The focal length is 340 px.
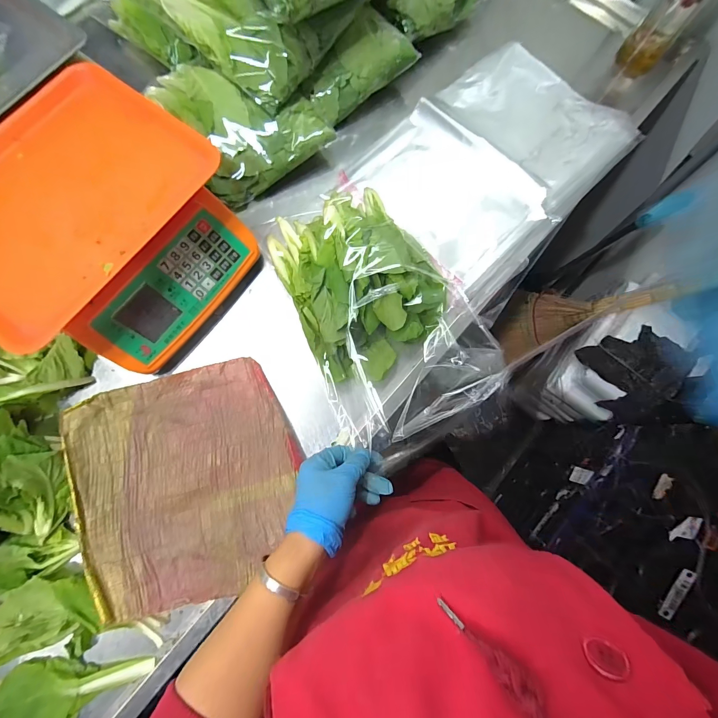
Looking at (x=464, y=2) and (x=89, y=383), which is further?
(x=464, y=2)

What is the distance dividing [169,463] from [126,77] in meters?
0.711

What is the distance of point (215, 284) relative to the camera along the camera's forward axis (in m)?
0.446

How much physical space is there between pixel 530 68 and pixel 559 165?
19.2 cm

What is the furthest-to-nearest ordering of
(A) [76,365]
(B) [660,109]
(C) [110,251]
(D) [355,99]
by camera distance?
(B) [660,109] → (D) [355,99] → (A) [76,365] → (C) [110,251]

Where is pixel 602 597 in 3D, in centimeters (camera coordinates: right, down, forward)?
(14.2, 13.9, 19.8)

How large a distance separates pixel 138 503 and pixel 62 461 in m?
0.098

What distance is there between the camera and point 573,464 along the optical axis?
0.895 metres

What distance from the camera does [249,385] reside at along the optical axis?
0.447m

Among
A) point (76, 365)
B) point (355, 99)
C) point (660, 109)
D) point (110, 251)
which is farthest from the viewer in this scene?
point (660, 109)

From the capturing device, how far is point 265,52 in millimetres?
452

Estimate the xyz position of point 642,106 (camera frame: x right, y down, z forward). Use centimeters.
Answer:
(45.0, -40.0, 53.7)

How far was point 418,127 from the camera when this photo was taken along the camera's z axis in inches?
20.78

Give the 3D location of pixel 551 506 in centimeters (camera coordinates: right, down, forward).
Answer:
(47.9, 36.8, 84.3)

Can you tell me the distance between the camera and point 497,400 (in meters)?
1.201

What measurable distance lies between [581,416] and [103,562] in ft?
3.582

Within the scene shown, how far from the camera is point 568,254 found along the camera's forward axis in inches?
39.99

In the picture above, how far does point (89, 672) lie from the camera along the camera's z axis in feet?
1.243

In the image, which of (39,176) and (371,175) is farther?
(371,175)

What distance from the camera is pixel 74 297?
0.351m

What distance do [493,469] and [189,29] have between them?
1.317 m

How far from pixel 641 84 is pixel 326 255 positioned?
0.695 meters

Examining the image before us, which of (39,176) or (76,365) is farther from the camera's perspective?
(76,365)
